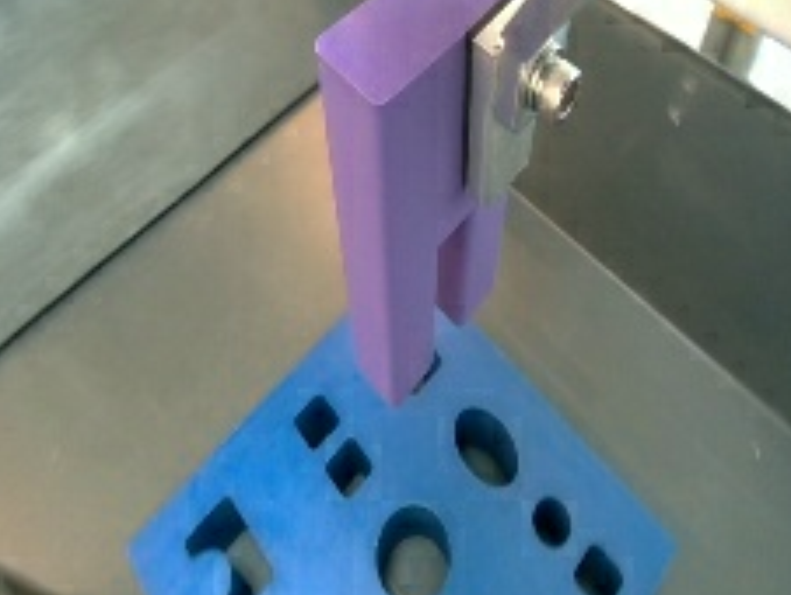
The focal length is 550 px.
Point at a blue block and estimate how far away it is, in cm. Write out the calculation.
Pixel: (278, 568)
Edges: (162, 509), (642, 509)
Size in the image = 642 - 162 = 480 px
Physical size ~ 28.8 cm
Depth = focal length * physical size / size in the image = 550 * 28.8 / 480 = 33.0 cm
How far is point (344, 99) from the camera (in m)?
0.12
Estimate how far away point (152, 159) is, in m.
0.50
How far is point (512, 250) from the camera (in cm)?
47.8
